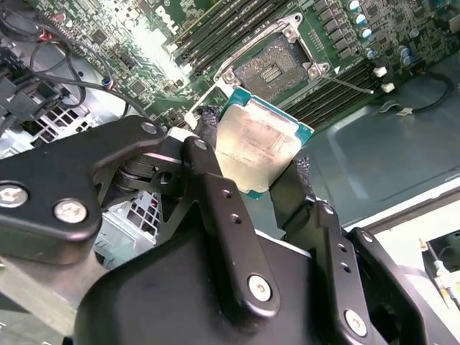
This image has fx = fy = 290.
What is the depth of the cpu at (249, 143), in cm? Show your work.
True span: about 4.2 cm
Edge pixels: (217, 124), (286, 165)
Apparent span = sqrt((286 - 217)^2 + (165 - 124)^2) = 80 px
Depth = focal length * true span / apparent span = 290 * 4.2 / 80 = 15.2 cm
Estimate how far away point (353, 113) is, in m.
0.314
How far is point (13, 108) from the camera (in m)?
0.239
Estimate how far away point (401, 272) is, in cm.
10.0
